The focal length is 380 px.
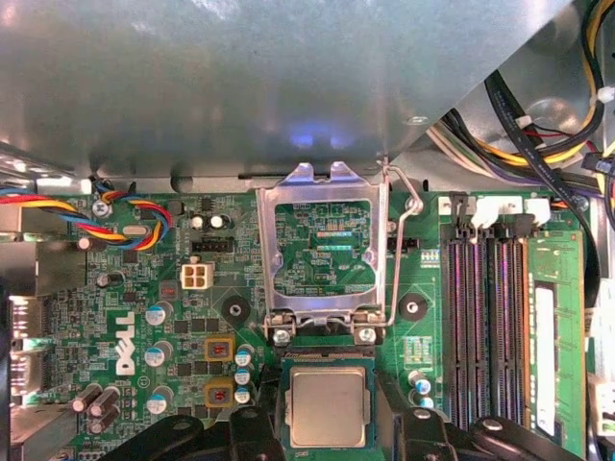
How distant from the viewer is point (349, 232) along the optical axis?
0.538 feet

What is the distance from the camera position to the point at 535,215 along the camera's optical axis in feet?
0.47

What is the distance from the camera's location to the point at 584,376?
126 millimetres

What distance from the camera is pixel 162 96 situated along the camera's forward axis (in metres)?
0.08

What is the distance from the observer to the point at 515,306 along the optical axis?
6.22 inches

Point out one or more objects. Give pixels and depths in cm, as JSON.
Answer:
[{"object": "cpu", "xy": [327, 404], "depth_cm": 14.9}, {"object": "green motherboard", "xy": [135, 289], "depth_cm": 16.0}]

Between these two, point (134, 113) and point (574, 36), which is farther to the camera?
point (574, 36)

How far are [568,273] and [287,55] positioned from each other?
12.5 centimetres

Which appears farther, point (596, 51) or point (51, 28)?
point (596, 51)

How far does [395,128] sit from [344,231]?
67 mm

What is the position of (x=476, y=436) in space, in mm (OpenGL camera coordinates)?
(45, -54, -101)

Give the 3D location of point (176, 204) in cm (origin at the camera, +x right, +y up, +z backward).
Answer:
(-5.5, 1.3, -16.0)

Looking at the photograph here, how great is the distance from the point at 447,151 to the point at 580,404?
0.10m

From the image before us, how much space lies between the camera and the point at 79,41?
0.06 metres

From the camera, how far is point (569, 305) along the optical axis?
132 millimetres

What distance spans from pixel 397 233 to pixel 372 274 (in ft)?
0.07

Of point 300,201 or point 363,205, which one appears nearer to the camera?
point 300,201

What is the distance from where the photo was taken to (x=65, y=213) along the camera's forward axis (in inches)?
3.64
